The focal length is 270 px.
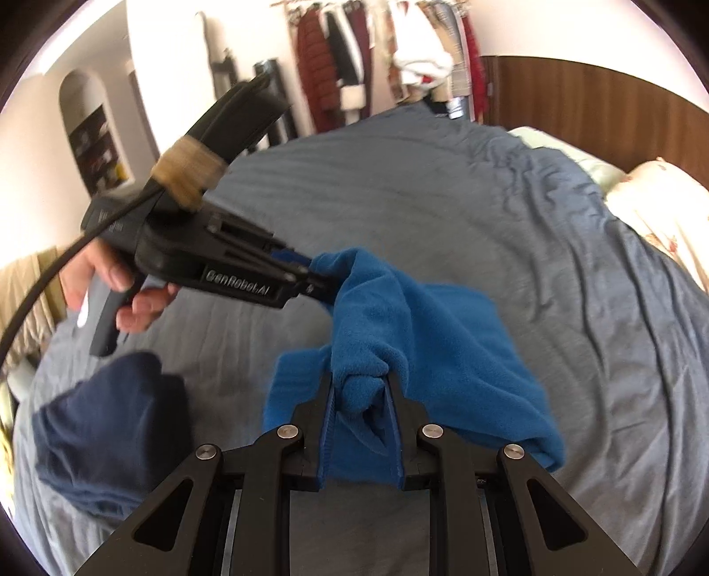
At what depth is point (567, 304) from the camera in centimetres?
28.2

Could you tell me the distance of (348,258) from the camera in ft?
0.650

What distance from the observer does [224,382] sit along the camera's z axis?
28.2 cm

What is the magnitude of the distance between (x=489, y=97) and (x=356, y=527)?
5.878ft

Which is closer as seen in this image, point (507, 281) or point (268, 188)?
point (507, 281)

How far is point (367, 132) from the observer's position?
97.1cm

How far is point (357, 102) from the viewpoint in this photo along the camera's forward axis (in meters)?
1.007

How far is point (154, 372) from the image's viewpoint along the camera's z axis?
0.667 ft

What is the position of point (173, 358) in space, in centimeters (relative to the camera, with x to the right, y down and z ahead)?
(-25.7, 7.5, 31.3)

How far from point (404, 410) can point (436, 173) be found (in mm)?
649

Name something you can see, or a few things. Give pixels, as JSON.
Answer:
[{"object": "dark navy garment", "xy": [107, 426]}, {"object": "clothes rack", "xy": [381, 58]}]

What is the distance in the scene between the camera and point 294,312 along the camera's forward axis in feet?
1.122

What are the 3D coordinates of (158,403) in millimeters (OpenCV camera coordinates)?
(-175, 86, 180)

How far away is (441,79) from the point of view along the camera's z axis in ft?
3.163

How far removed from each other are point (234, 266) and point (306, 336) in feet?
0.639

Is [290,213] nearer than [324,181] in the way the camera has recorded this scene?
Yes

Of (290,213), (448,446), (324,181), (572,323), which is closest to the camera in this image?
(448,446)

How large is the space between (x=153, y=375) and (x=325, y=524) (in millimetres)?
203
